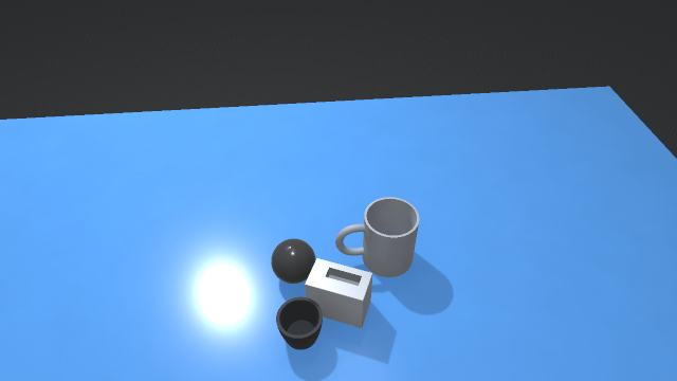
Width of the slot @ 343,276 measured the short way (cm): 1.4 centimetres
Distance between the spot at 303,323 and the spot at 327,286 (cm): 6.4 centimetres
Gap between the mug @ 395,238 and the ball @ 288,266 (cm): 2.9 centimetres
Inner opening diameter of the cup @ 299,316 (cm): 4.5 centimetres
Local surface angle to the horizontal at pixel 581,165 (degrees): 0 deg
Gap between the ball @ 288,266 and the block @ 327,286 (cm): 0.8 centimetres
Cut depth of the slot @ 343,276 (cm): 1.4 centimetres
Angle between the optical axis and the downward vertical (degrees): 46 deg
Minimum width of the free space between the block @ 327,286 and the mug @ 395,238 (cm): 3.9 centimetres
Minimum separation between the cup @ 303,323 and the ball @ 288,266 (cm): 3.4 centimetres
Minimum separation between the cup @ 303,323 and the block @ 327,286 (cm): 0.4 centimetres
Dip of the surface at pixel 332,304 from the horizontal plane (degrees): 90 deg
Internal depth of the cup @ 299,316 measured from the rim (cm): 3.5 centimetres
